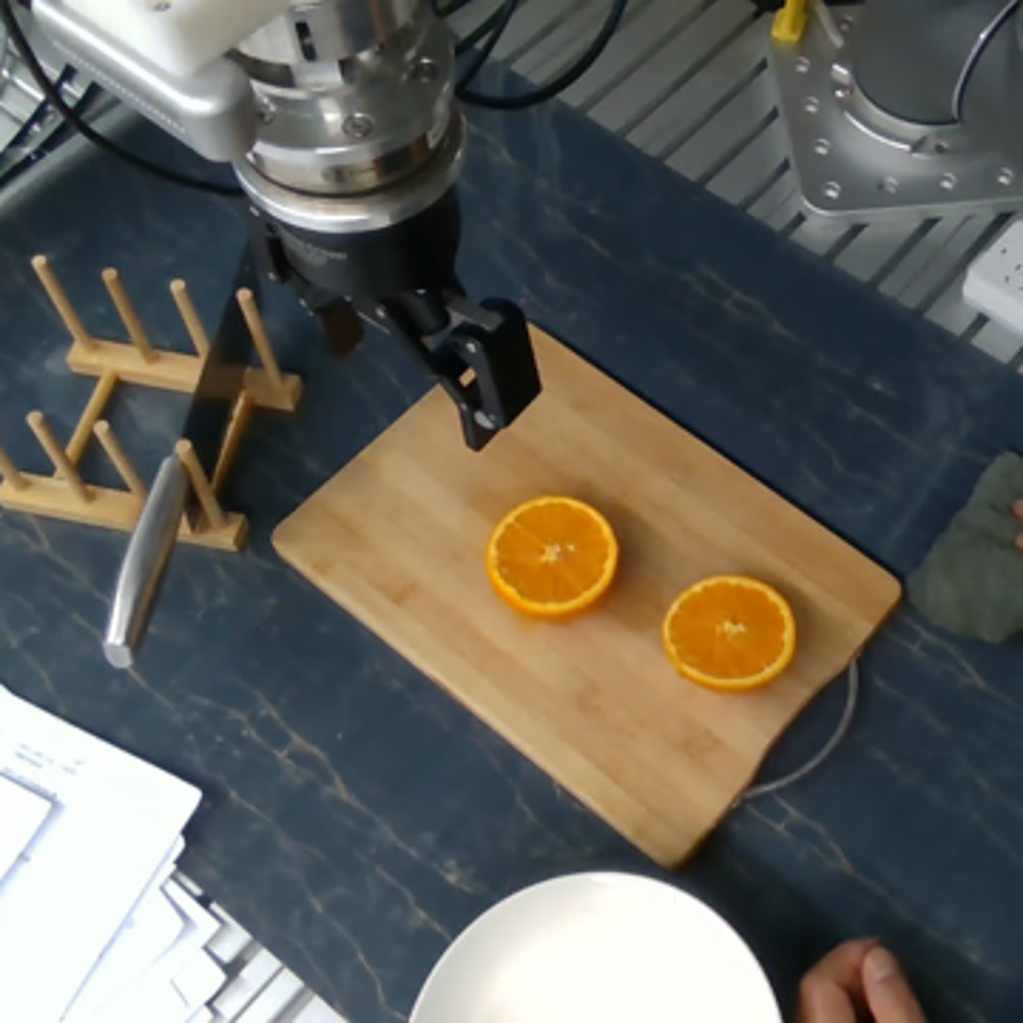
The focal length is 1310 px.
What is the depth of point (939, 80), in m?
0.931
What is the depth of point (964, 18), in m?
0.902
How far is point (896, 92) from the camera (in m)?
0.976
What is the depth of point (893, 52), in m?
0.951
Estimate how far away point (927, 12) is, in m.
0.909
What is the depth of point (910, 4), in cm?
91.1
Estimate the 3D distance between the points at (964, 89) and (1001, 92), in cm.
3.1
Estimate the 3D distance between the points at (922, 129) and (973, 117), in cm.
7.3
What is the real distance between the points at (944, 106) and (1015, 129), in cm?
6.9
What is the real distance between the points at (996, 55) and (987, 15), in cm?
2.9
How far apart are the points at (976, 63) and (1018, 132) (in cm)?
5.6
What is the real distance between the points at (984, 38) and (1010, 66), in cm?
2.9
